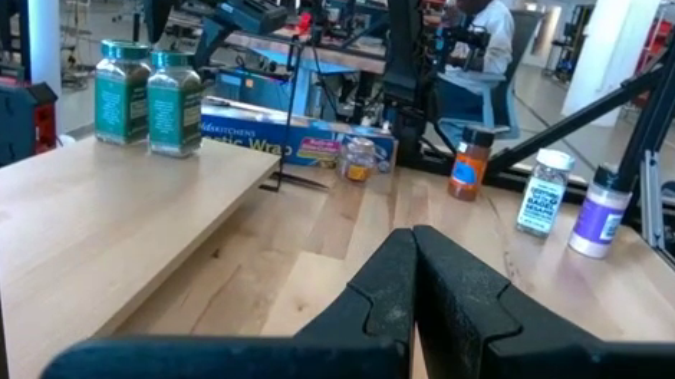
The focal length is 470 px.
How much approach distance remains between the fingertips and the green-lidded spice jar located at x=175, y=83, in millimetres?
370 millimetres.
